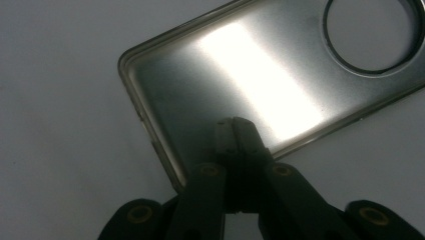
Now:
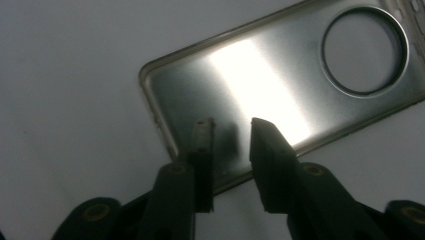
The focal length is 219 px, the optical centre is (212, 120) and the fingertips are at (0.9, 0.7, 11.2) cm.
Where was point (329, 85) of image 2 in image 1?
[334, 65]
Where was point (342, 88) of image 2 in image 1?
[350, 68]
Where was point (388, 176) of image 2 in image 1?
out of view
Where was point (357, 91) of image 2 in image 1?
[368, 70]
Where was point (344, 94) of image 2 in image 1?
[352, 74]
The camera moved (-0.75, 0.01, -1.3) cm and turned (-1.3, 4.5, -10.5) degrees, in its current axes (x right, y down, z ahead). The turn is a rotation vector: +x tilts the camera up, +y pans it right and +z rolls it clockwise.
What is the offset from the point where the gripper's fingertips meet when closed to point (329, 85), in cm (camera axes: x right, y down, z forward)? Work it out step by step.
Match in image 1: (334, 65)
Lens distortion: small
Without the rotation = (334, 65) rotated by (1.3, -4.5, 10.5) degrees = (321, 83)
Shift in x = 321 − 329 = -8 px, too small to triangulate
Estimated depth ≈ 14.9 cm
Right of the camera = (x − centre x) × depth ÷ focal length = (329 − 212) × 14.9 ÷ 219 = 8.0 cm
Down from the camera = (y − centre y) × depth ÷ focal length = (85 − 120) × 14.9 ÷ 219 = -2.4 cm
Offset = (right, down, depth) − fingertips = (8.0, -2.4, 14.9) − (0.9, 0.7, 11.2) = (7.1, -3.1, 3.7) cm
Between the fingers? no
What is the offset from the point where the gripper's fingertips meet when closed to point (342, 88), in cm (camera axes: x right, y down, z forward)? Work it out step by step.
Match in image 1: (350, 68)
Lens distortion: small
Without the rotation = (350, 68) rotated by (1.3, -4.5, 10.5) degrees = (335, 89)
Shift in x = 335 − 342 = -7 px, too small to triangulate
Estimated depth ≈ 14.9 cm
Right of the camera ≈ 9.0 cm
Down from the camera ≈ -2.2 cm
Offset = (right, down, depth) − fingertips = (9.0, -2.2, 14.9) − (0.9, 0.7, 11.2) = (8.1, -2.9, 3.7) cm
Between the fingers? no
